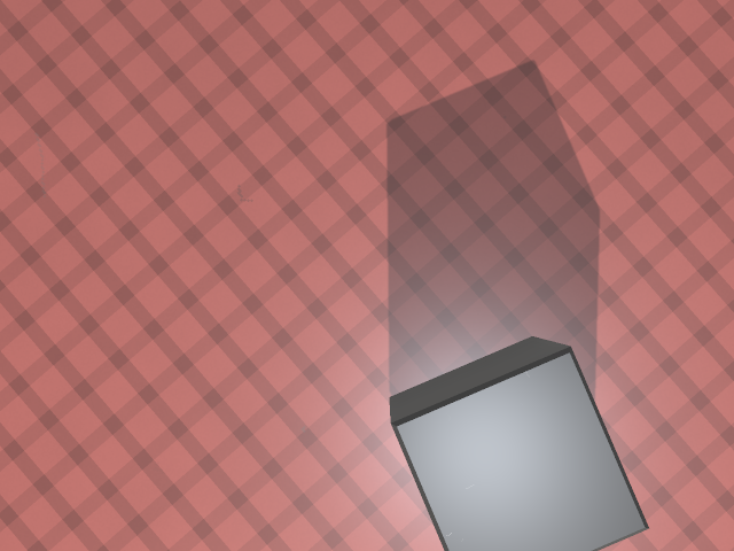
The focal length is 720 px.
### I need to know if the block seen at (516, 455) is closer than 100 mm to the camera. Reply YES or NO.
NO.

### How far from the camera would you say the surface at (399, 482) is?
About 219 mm.

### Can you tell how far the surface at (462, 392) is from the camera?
About 174 mm.

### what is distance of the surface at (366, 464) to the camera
About 219 mm.

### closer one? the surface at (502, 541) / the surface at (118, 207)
The surface at (502, 541).

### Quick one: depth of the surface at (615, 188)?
About 220 mm.

